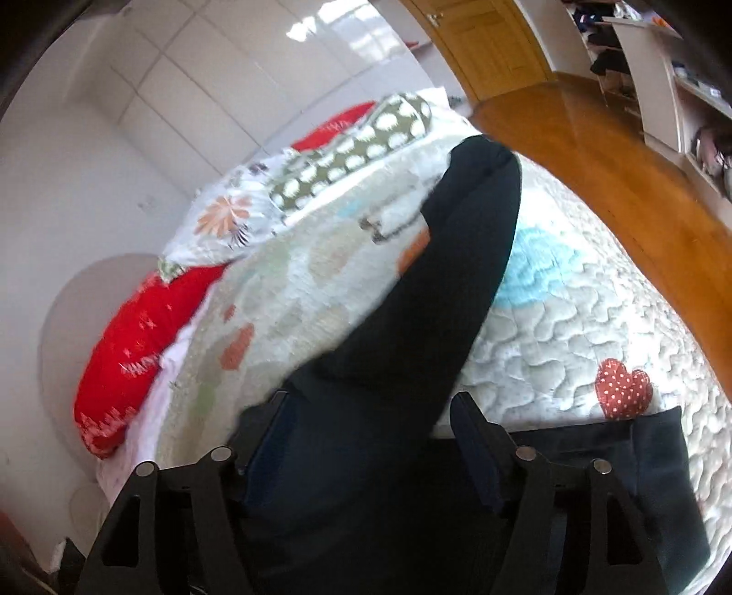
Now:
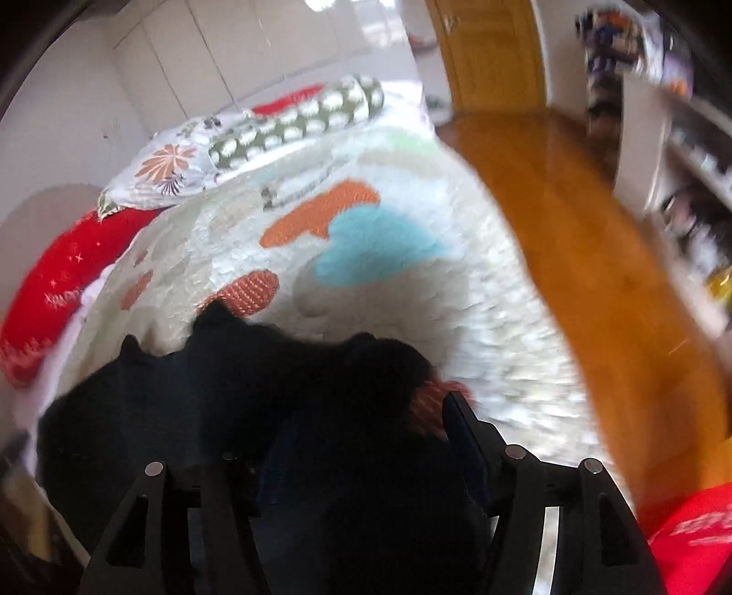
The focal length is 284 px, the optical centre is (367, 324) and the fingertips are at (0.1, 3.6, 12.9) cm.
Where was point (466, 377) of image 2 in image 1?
[642, 364]
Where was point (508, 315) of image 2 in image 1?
[644, 302]
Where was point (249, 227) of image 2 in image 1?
[369, 262]
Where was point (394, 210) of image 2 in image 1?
[524, 222]
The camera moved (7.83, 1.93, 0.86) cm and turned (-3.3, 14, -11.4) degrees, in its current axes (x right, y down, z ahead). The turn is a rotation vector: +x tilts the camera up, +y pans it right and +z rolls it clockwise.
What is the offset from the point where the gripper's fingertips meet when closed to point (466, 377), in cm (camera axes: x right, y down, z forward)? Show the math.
Match in image 1: (642, 364)
Lens distortion: too large to triangulate
Depth by eye ≈ 14.4 cm
Right of the camera ≈ 5.3 cm
Down from the camera ≈ 2.8 cm
From the fingertips = (right, down, depth) - fingertips = (5.3, 2.8, 14.4) - (0.1, 3.6, 12.9) = (5.2, -0.8, 1.5) cm
Would closing now pinch that exact spot? no
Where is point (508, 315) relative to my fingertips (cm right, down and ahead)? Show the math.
Match in image 1: (644, 302)
Lens distortion: too large to triangulate
Depth by eye ≈ 17.5 cm
Right of the camera ≈ 9.5 cm
Down from the camera ≈ -0.7 cm
From the fingertips = (right, down, depth) - fingertips = (9.5, -0.7, 17.5) - (0.1, 3.6, 12.9) = (9.4, -4.3, 4.6) cm
Would closing now pinch that exact spot? no
